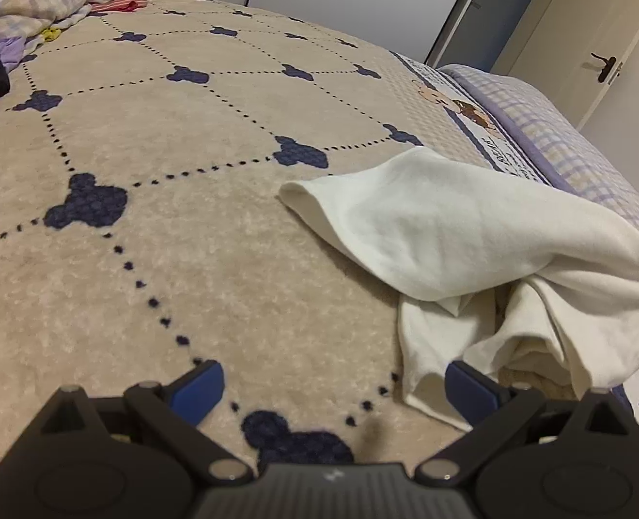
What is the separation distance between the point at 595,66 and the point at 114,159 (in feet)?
7.356

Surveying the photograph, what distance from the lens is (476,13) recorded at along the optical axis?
2.702 m

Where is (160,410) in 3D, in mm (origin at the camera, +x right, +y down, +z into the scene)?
(-39, 36, 77)

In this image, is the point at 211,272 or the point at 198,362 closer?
the point at 198,362

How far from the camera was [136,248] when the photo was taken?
203mm

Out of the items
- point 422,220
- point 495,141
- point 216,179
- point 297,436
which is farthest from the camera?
point 495,141

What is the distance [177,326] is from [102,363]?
0.150 ft

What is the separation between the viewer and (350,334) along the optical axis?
0.217 meters

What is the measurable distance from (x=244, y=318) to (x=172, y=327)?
41 mm

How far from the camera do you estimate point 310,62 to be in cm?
62.0

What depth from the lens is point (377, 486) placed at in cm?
5.4

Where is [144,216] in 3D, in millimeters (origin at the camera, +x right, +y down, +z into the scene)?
(-118, -30, 223)

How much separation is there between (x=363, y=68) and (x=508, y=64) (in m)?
2.087

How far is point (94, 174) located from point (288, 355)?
0.202 m

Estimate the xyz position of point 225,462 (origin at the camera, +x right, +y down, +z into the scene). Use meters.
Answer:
(-0.019, 0.039, 0.061)

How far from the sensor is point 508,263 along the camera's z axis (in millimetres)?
208

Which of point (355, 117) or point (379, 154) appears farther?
point (355, 117)

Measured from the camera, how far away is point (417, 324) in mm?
228

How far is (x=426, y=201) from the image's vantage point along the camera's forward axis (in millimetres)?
253

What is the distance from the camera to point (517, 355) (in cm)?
19.6

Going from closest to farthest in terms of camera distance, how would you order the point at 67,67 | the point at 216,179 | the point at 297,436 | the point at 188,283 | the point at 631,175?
the point at 297,436, the point at 188,283, the point at 216,179, the point at 67,67, the point at 631,175

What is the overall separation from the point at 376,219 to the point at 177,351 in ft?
0.540

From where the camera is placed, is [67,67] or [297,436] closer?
[297,436]
